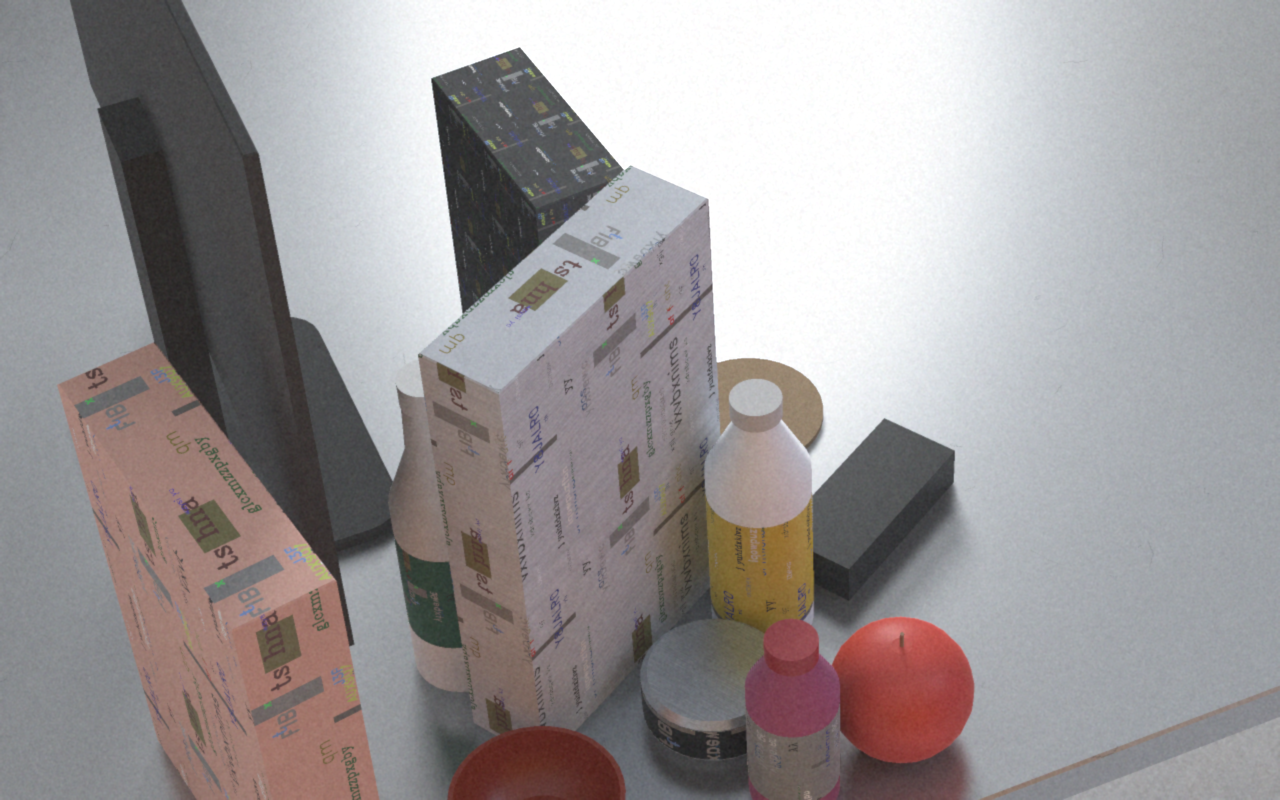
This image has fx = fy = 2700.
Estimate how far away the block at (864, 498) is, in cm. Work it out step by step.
Real size ≈ 5.9 cm
Edges: (834, 472), (905, 535)
Size in pixels = sqrt((905 - 834)^2 + (535 - 472)^2) = 95 px
Depth = focal length * real size / size in pixels = 2700 * 5.9 / 95 = 167.7 cm
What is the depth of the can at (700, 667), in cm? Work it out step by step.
Real size ≈ 8.5 cm
Edges: (686, 756), (709, 619)
Size in pixels = sqrt((709 - 686)^2 + (756 - 619)^2) = 139 px
Depth = focal length * real size / size in pixels = 2700 * 8.5 / 139 = 165.1 cm
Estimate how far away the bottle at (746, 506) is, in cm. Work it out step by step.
Real size ≈ 6.0 cm
Edges: (706, 507), (811, 505)
Size in pixels = sqrt((811 - 706)^2 + (507 - 505)^2) = 105 px
Depth = focal length * real size / size in pixels = 2700 * 6.0 / 105 = 154.3 cm
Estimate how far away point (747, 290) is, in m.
1.851
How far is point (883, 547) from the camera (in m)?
1.656
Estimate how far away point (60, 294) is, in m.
1.886
